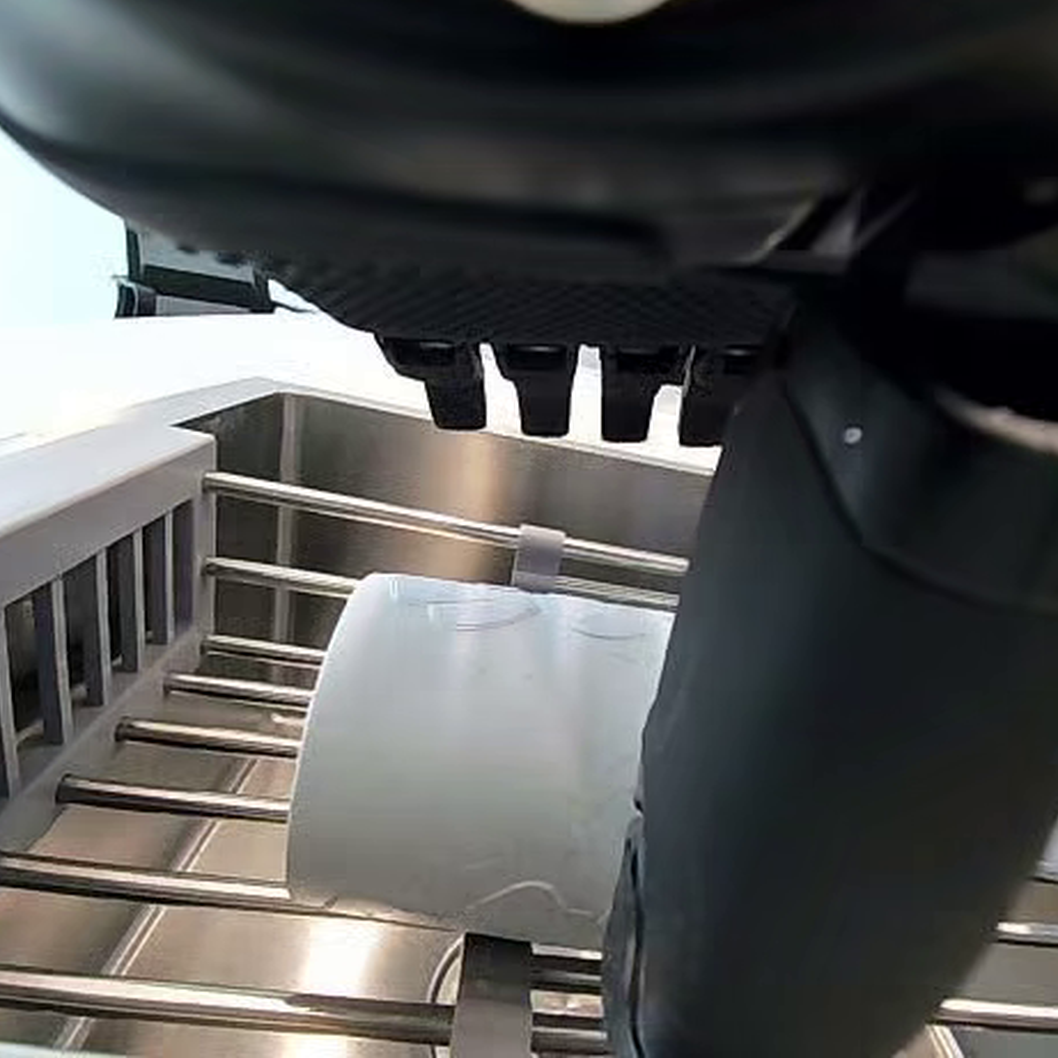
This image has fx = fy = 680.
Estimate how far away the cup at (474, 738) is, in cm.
12.5
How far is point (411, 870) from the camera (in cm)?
11.7
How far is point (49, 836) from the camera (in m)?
0.172
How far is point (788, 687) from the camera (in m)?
0.048
